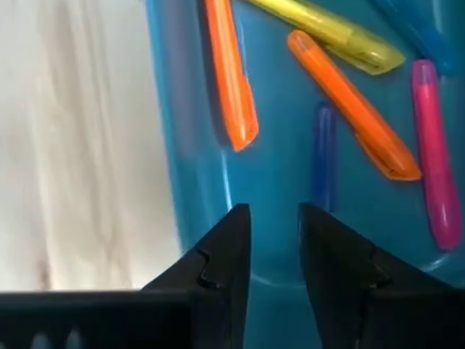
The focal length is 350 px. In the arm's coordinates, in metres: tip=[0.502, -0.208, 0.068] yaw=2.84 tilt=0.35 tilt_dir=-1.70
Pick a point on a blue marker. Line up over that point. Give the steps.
Blue marker: at (398, 13)
Where the gripper would land: (273, 193)
Error right in the picture ≈ 0.056 m
Error up in the picture ≈ 0.086 m
Picture right, in the arm's axes = (cos(yaw), sin(yaw)) = (cos(2.84), sin(2.84)) = (-0.955, 0.297)
Picture up, in the arm's axes = (-sin(yaw), cos(yaw)) = (-0.297, -0.955)
Move = error right × picture right + error up × picture up = 0.056 × (-0.955, 0.297) + 0.086 × (-0.297, -0.955) = (-0.079, -0.065) m
Target = tip + move = (0.502, -0.208) + (-0.079, -0.065) = (0.423, -0.273) m
Length of the move = √((-0.079)² + (-0.065)²) = 0.102 m
Already lined up (within 0.02 m)? 0.102 ≥ 0.02, so no
